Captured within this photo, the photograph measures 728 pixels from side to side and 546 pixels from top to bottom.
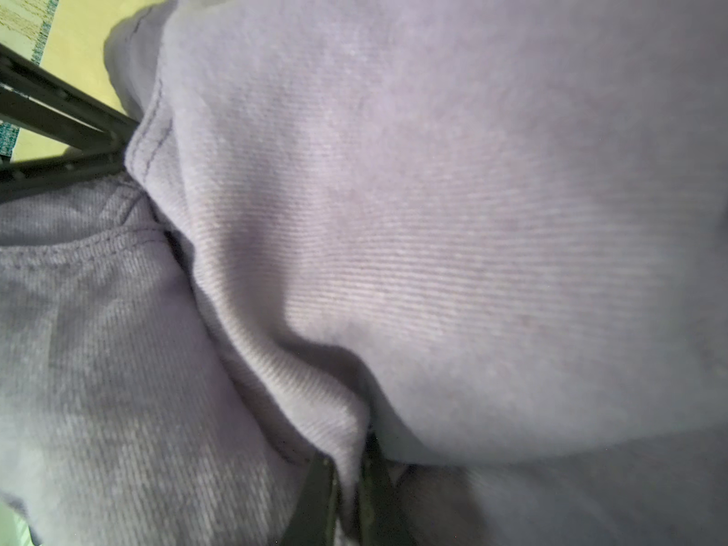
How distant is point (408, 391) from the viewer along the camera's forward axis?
0.280ft

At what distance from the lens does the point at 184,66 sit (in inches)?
3.27

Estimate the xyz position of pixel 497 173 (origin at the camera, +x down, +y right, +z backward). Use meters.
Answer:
(-0.018, 0.026, -0.061)

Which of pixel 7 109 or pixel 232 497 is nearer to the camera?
pixel 232 497

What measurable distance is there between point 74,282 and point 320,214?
0.308 feet

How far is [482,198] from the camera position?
2.45 inches

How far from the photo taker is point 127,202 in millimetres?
114

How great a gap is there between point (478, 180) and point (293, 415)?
0.076 m

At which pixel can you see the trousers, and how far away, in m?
(433, 212), 0.066 m

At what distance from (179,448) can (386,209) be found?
94 mm

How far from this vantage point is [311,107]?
0.075m

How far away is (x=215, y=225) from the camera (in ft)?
0.259

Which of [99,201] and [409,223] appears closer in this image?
[409,223]

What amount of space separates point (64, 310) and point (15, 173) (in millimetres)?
46

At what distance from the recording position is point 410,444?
0.091 meters

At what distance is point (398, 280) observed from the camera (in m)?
0.072

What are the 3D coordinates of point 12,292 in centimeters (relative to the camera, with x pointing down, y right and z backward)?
(0.6, -11.5, -9.3)

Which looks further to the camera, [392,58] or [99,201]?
[99,201]
